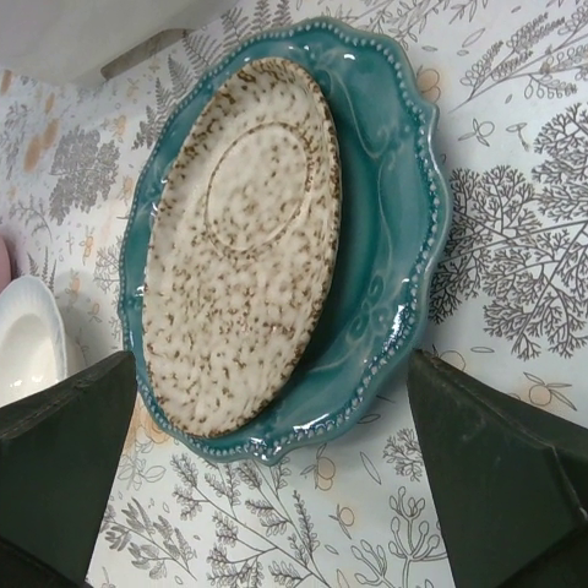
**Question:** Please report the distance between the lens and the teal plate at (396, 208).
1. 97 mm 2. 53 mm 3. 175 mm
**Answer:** 3

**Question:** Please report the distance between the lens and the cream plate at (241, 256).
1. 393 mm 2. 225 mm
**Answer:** 2

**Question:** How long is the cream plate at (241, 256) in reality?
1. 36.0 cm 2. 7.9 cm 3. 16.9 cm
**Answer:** 3

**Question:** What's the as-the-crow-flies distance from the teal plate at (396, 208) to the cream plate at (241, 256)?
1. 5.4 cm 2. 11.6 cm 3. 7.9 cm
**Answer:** 3

